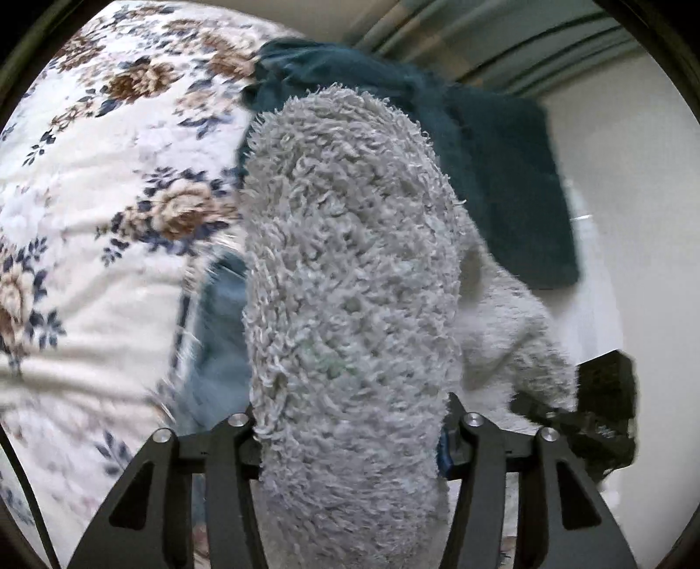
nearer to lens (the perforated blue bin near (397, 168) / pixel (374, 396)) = perforated blue bin not visible
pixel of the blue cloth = (218, 324)
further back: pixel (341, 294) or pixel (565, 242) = pixel (565, 242)
